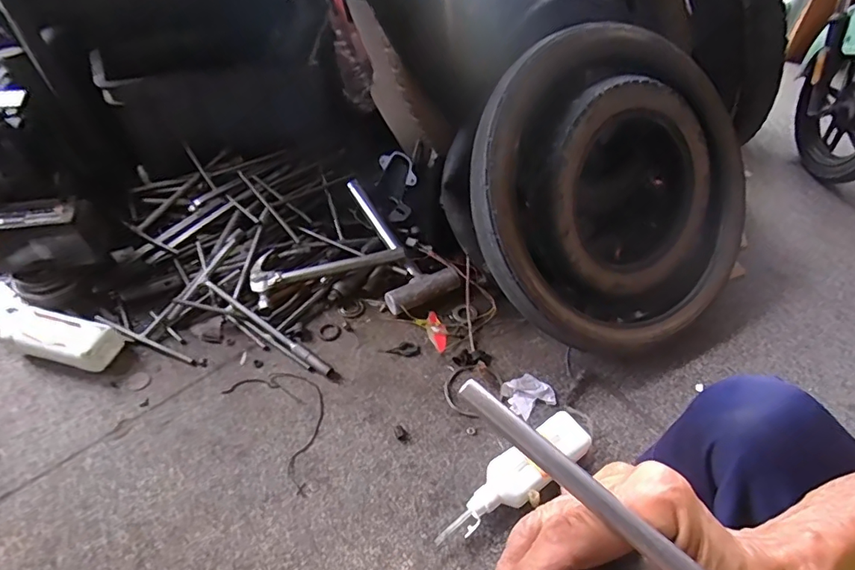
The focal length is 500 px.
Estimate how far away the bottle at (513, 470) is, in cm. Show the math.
Edge pixels: (436, 545), (571, 415)
True span ~ 28.1 cm
Apparent span = sqrt((571 - 436)**2 + (545 - 415)**2) = 187 px
Distance = focal length * true span / apparent span = 500 * 28.1 / 187 = 75.1 cm
